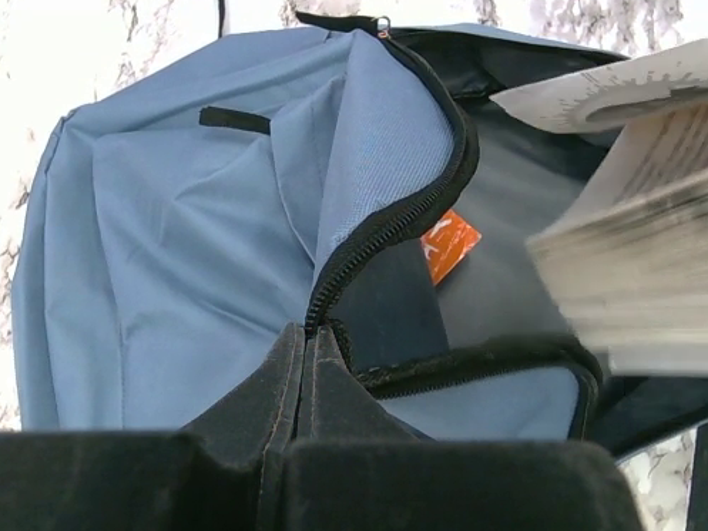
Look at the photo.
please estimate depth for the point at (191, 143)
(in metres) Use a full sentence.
From where the picture was taken, the point at (191, 143) is about 0.322m away.
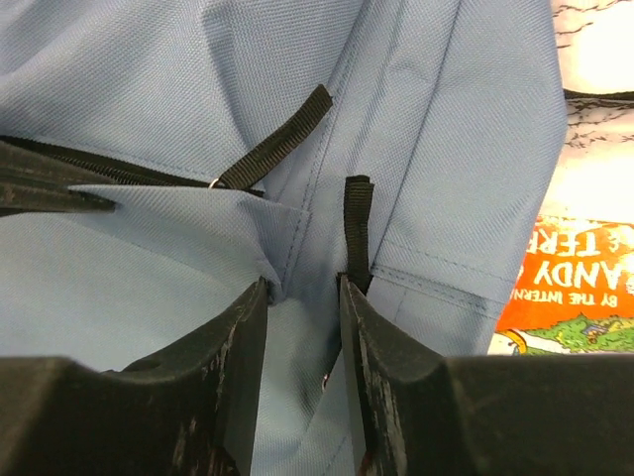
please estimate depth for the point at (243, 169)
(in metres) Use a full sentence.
From where the picture was taken, the point at (243, 169) is about 0.135m away.
